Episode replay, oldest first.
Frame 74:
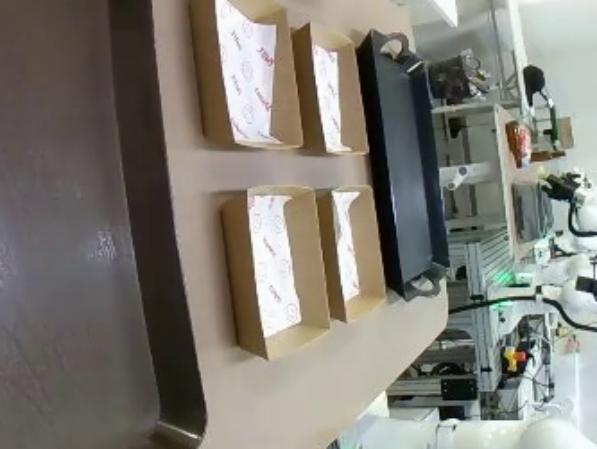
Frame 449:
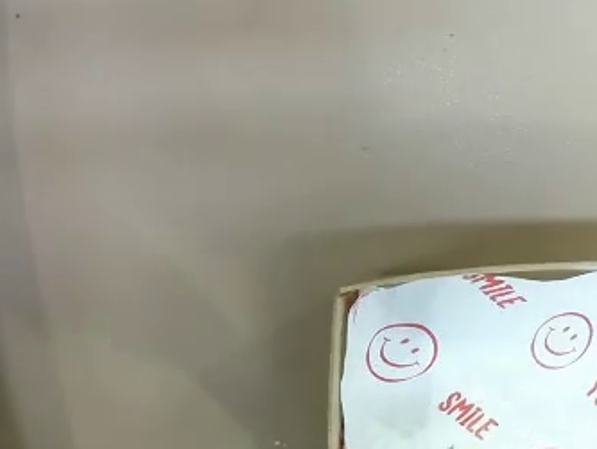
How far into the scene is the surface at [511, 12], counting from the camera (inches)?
Approx. 5.7 in

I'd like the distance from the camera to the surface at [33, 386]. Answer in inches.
Approx. 6.7 in

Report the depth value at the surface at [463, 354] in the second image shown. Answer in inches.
Approx. 6.5 in

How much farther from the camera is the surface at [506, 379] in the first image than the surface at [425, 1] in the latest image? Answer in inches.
93.3 in

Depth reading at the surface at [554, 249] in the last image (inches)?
Approx. 6.3 in

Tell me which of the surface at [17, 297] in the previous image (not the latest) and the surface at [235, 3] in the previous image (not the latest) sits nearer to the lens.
The surface at [17, 297] in the previous image (not the latest)

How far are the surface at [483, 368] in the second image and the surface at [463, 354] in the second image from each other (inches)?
Approx. 0.3 in

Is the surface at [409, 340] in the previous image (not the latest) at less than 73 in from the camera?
Yes

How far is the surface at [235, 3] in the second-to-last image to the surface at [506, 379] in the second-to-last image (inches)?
Approx. 90.1 in

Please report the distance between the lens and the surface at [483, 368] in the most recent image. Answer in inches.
Approx. 6.6 in

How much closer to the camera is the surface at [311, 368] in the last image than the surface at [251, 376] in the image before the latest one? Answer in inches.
15.1 in

